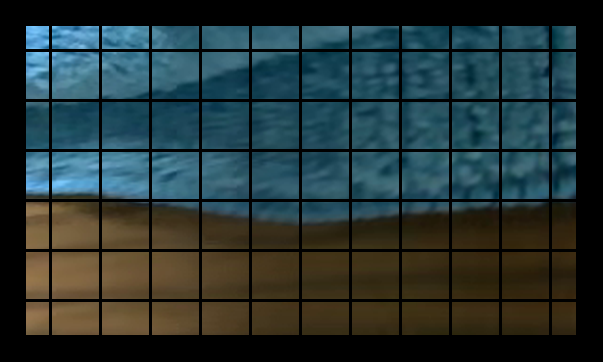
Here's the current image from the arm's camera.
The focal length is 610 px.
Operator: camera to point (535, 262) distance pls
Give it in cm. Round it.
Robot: 8 centimetres
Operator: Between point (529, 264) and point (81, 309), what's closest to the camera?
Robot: point (529, 264)
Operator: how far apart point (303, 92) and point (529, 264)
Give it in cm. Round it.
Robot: 4 centimetres
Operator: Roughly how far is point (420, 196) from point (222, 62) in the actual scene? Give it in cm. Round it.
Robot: 3 centimetres
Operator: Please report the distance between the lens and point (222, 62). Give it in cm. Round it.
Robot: 9 centimetres
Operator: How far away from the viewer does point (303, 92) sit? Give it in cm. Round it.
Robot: 9 centimetres
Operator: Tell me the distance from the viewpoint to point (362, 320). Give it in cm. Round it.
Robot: 9 centimetres
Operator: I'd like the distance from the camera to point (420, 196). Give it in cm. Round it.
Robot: 8 centimetres
